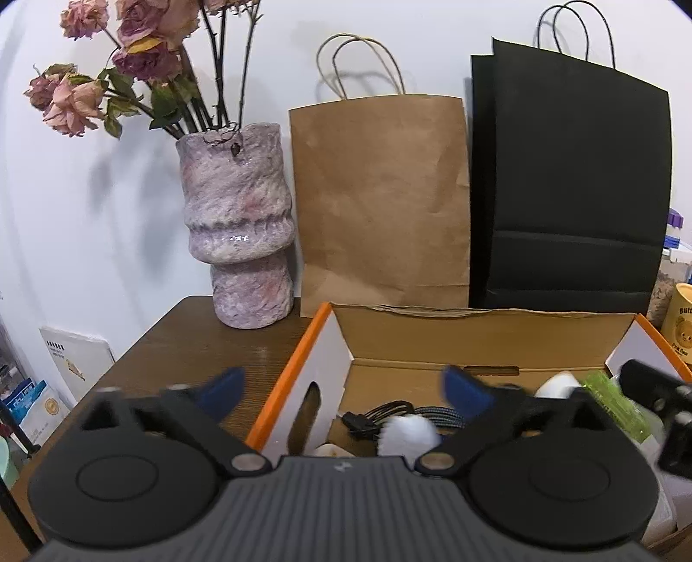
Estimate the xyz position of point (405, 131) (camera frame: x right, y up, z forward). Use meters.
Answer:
(0.065, 0.170, 0.315)

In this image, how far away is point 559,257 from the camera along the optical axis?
11.42 inches

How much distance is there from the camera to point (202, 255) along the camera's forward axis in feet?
1.11

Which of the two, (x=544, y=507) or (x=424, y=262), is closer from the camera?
(x=544, y=507)

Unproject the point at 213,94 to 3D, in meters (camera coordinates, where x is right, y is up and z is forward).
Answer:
(-0.187, 0.277, 0.372)

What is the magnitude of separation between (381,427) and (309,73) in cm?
40.7

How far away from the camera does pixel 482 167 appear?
308 mm

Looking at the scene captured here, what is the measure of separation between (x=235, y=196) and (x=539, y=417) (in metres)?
0.32

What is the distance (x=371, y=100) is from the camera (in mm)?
312

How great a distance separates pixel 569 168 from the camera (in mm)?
253

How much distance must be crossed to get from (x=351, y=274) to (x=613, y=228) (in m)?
0.32

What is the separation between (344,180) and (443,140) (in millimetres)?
120

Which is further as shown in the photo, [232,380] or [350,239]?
[350,239]

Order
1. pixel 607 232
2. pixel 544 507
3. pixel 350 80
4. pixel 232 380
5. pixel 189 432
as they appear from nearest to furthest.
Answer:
pixel 544 507 → pixel 189 432 → pixel 232 380 → pixel 607 232 → pixel 350 80

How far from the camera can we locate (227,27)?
324mm

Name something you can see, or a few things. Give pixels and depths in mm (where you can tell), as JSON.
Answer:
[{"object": "brown paper bag", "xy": [381, 207], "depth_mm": 347}, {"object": "black bag", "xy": [567, 194], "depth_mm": 263}, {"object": "orange-rimmed cardboard box", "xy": [294, 376], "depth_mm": 207}, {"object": "white round lid", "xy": [409, 435]}]

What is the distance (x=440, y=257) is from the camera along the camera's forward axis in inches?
13.79

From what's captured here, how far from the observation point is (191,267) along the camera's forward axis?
50.0 cm
